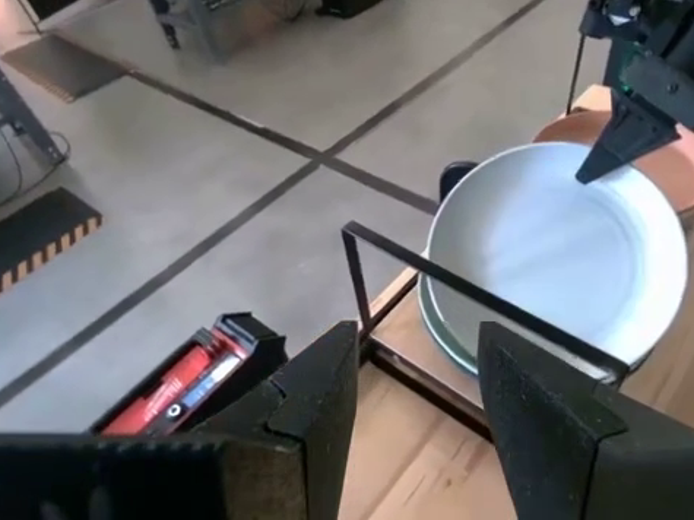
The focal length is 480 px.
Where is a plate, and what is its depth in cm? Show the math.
Pixel: (572, 247)
Edge pixels: (465, 179), (682, 293)
Size in pixels = sqrt((682 - 465)**2 + (293 - 179)**2) = 245 px
Actual size ~ 18.7 cm
Distance from the camera = focal length * actual size / size in pixels = 480 * 18.7 / 245 = 36.6 cm
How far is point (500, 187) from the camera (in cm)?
41.7
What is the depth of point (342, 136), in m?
2.442
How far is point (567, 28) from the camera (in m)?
2.990
